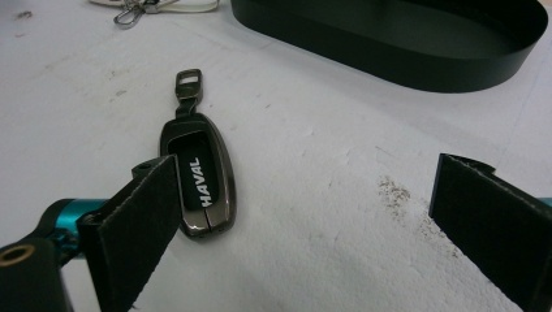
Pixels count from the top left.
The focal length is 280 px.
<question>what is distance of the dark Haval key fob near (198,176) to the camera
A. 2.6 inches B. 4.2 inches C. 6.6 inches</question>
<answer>C.</answer>
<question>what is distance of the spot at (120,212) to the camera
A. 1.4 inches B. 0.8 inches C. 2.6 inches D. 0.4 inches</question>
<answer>C.</answer>
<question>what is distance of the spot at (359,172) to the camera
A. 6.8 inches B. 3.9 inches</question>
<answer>A.</answer>
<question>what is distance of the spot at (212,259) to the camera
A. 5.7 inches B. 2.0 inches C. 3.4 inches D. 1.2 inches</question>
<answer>A.</answer>
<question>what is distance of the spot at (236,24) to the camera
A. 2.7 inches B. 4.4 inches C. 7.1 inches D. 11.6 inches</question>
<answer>D.</answer>
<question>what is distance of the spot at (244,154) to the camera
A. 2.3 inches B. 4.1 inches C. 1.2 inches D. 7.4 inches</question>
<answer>D.</answer>
